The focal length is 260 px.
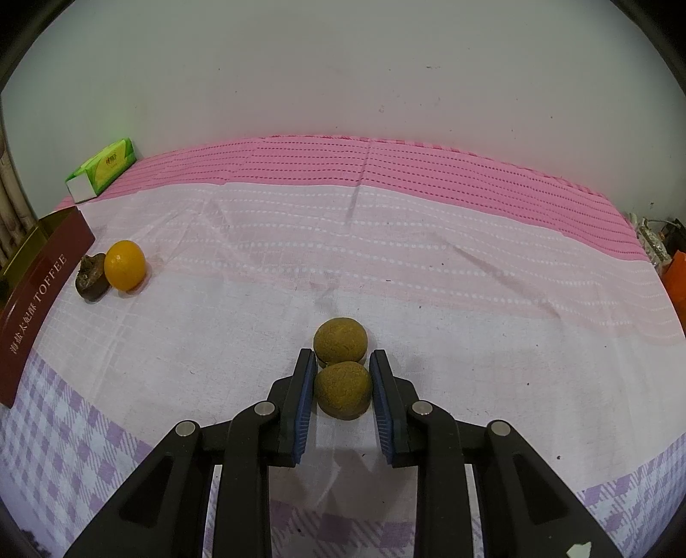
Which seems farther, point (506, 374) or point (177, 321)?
point (177, 321)

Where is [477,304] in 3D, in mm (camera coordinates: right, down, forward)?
(85, 8, 148)

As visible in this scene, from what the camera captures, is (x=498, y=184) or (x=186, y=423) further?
(x=498, y=184)

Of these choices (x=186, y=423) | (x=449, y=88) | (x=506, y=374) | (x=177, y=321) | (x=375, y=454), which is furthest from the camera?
(x=449, y=88)

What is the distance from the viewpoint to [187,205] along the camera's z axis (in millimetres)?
226

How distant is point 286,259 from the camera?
17.3 cm

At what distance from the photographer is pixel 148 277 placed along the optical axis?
0.164 meters

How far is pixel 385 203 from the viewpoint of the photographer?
0.712 feet

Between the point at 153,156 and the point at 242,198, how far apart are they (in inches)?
13.54

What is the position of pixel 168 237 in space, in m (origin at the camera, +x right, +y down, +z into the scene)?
(-0.152, -0.048, 0.194)

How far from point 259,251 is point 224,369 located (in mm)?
88

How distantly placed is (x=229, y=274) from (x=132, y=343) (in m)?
0.083

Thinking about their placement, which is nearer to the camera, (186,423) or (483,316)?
(186,423)

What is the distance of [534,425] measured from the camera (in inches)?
3.85

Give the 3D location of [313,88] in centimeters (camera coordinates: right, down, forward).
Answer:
(-3.7, -27.4, 27.9)

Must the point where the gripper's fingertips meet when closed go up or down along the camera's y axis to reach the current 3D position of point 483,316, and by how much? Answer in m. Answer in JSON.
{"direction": "up", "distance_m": 0.021}

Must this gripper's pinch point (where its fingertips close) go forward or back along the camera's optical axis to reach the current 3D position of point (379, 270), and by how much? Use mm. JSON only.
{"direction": "forward", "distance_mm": 36}

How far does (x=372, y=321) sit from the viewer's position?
0.141m

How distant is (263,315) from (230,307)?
0.022m

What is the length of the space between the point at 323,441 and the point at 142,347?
0.122 m

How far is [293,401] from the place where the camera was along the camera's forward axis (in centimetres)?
8.1

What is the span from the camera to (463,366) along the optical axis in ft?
0.404

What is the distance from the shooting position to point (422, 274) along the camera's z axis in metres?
0.164

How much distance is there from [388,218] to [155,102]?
455mm

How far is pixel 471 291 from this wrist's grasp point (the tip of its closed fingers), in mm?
94

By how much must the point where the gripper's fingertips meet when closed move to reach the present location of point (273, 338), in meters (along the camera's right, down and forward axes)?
(-0.037, -0.011, 0.006)

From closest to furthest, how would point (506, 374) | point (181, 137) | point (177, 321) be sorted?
1. point (506, 374)
2. point (177, 321)
3. point (181, 137)
